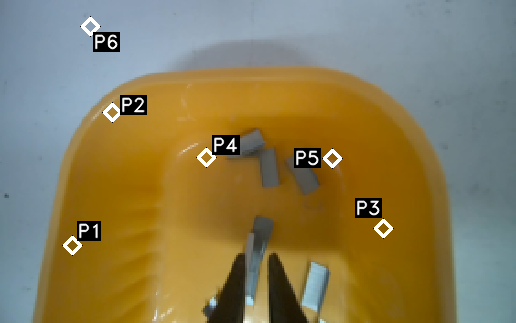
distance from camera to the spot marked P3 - 0.086 metres
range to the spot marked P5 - 0.123 metres
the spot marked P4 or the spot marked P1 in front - The spot marked P1
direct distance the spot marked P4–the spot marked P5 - 0.091 metres
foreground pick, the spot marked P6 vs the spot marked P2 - The spot marked P2
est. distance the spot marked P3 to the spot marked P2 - 0.142 metres
